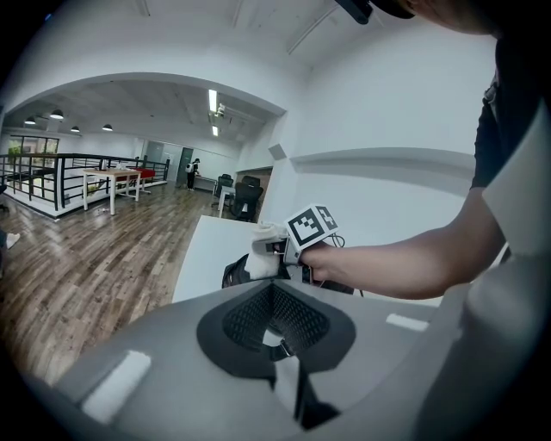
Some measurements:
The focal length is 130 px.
Question: So how far is the spot at <234, 274> from point <218, 261>?
Answer: 0.11 metres

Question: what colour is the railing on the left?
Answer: black

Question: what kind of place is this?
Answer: an open office space

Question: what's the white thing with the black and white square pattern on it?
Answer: it's a cube-shaped block with printed tracking markers on its faces.

Question: Point <238, 254> is less than 0.2 metres from camera, true?
Answer: nope

Question: For this image, determine the depth of the spot at <234, 274>.
Answer: 0.34 metres

Question: Is point <161, 237> nearer to the point the photo was taken from than the spot at <257, 260>?
Answer: nope

